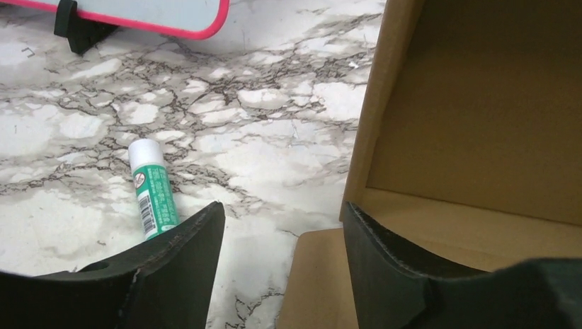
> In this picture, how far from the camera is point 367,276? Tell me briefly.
It's roughly 99 mm from the lens.
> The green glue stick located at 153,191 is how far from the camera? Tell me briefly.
Its depth is about 173 mm.
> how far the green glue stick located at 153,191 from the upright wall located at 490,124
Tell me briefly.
I'd say 173 mm.
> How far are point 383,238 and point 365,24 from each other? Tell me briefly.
approx 254 mm
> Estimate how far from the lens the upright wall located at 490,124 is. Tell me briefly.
It's roughly 133 mm from the lens.
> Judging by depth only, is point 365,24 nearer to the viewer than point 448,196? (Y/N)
N.
